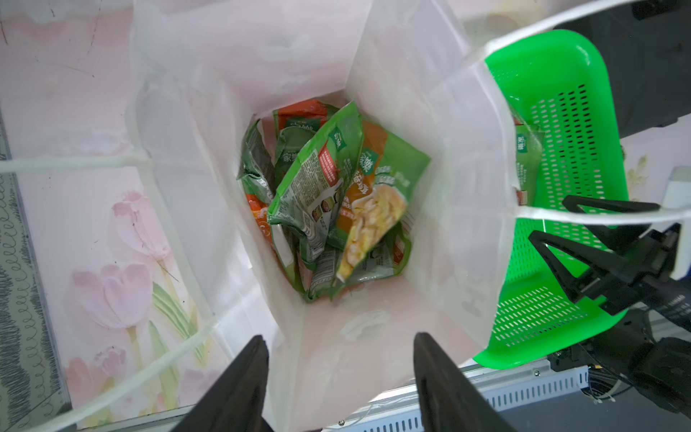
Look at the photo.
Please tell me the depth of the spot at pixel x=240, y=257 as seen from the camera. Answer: 5.9 inches
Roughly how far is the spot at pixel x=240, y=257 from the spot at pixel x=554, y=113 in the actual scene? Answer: 18.2 inches
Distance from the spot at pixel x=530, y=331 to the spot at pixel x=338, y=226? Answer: 12.6 inches
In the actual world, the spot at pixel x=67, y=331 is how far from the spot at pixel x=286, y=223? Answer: 15.4 inches
